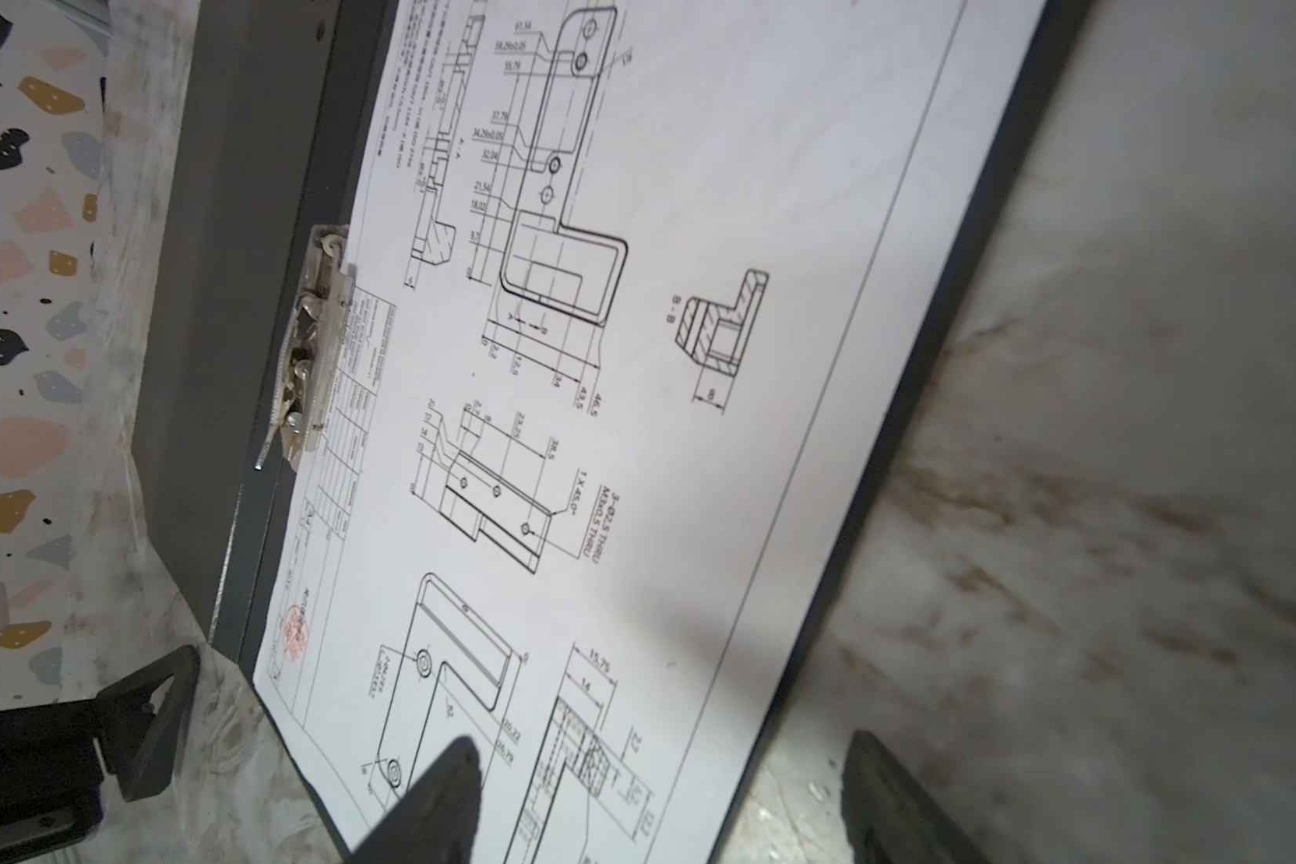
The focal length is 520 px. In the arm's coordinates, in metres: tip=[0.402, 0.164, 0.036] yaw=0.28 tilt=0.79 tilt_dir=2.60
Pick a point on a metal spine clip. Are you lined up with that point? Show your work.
Metal spine clip: at (315, 348)
Spot straight below the gripper: (716, 720)
Error right in the picture ≈ -0.185 m
Error up in the picture ≈ 0.105 m
Picture right, in the arm's axes = (cos(yaw), sin(yaw)) = (cos(0.28), sin(0.28)) = (0.961, 0.276)
Picture up, in the arm's axes = (-sin(yaw), cos(yaw)) = (-0.276, 0.961)
Move = error right * picture right + error up * picture up = -0.185 * (0.961, 0.276) + 0.105 * (-0.276, 0.961) = (-0.207, 0.050) m
New position = tip + move = (0.402, 0.164) + (-0.207, 0.050) = (0.195, 0.214) m
Distance to move = sqrt((-0.207)^2 + 0.050^2) = 0.213 m
Lined up (within 0.02 m)? 0.213 >= 0.02, so no
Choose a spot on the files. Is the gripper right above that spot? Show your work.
Files: at (614, 364)
Spot straight below the gripper: (716, 720)
Error right in the picture ≈ -0.026 m
Error up in the picture ≈ 0.076 m
Picture right, in the arm's axes = (cos(yaw), sin(yaw)) = (cos(0.28), sin(0.28)) = (0.961, 0.276)
Picture up, in the arm's axes = (-sin(yaw), cos(yaw)) = (-0.276, 0.961)
Move = error right * picture right + error up * picture up = -0.026 * (0.961, 0.276) + 0.076 * (-0.276, 0.961) = (-0.046, 0.066) m
New position = tip + move = (0.402, 0.164) + (-0.046, 0.066) = (0.356, 0.230) m
Distance to move = sqrt((-0.046)^2 + 0.066^2) = 0.080 m
Lined up (within 0.02 m)? 0.080 >= 0.02, so no
